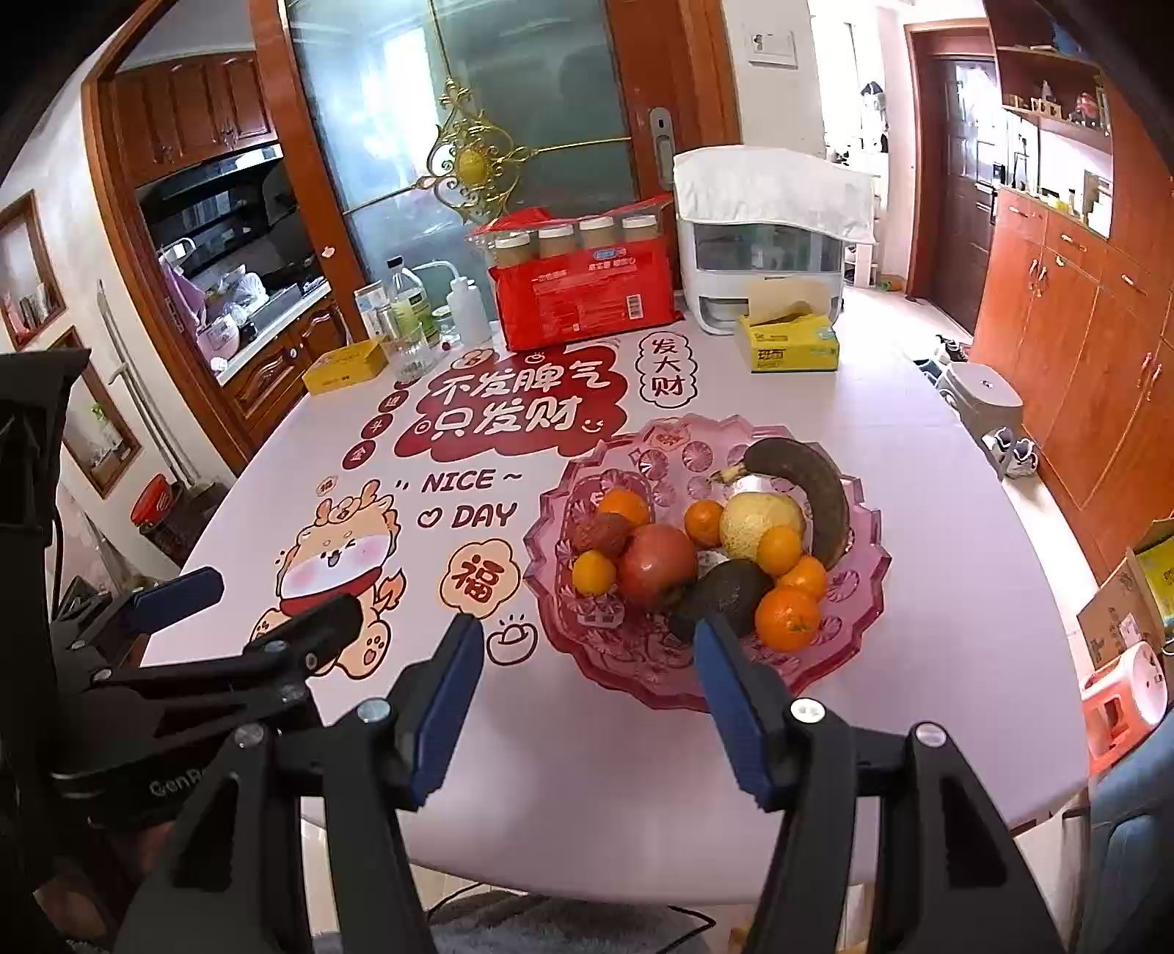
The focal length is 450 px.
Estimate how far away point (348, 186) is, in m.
0.654
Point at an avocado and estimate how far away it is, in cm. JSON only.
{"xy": [723, 591], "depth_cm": 30.1}
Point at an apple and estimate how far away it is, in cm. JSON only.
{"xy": [656, 565], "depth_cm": 31.8}
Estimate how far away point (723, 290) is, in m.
0.588
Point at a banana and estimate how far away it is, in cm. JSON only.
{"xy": [815, 492], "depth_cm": 32.5}
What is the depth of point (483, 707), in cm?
32.3
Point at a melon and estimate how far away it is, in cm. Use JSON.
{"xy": [756, 517], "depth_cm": 31.4}
